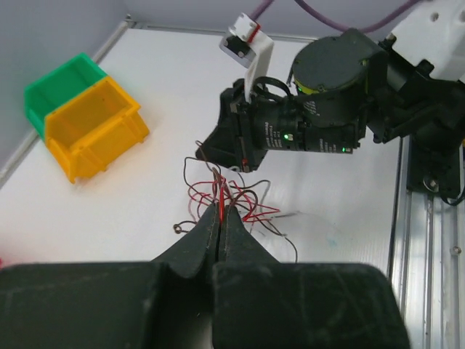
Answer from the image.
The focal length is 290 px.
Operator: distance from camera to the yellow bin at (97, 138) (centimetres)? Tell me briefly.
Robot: It's 48.3 cm away.
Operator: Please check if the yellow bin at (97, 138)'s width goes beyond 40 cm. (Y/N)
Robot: N
